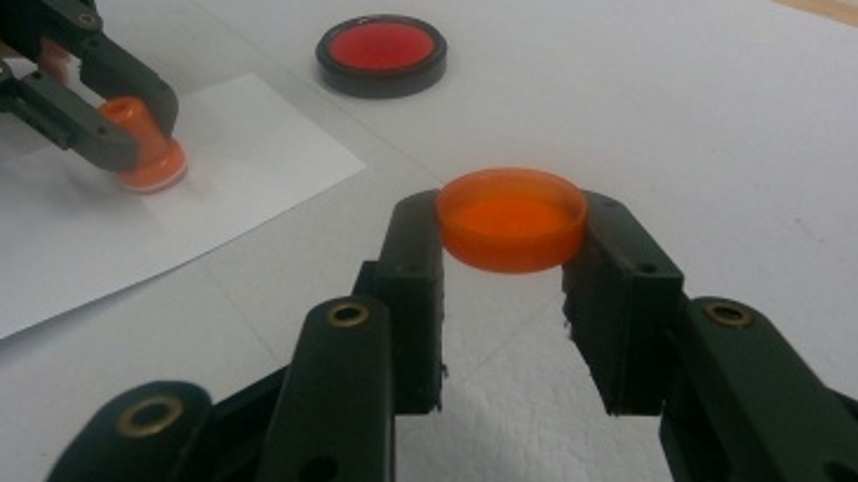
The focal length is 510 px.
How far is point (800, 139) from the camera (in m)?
0.239
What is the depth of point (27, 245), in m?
0.183
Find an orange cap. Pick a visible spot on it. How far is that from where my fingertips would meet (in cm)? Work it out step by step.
Where the fingertips would meet: pixel (500, 233), depth ~ 11.2 cm
Orange cap: pixel (161, 168), depth ~ 20.1 cm
Ahead = object depth - fingertip depth = 20.1 - 11.2 = 8.9 cm
Right of the fingertips ~ -12.7 cm
Down from the fingertips ~ -2.1 cm
Total distance = sqrt(ahead**2 + right**2 + down**2) = sqrt(8.9**2 + (-12.7)**2 + (-2.1)**2) = 15.6 cm
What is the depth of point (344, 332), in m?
0.064
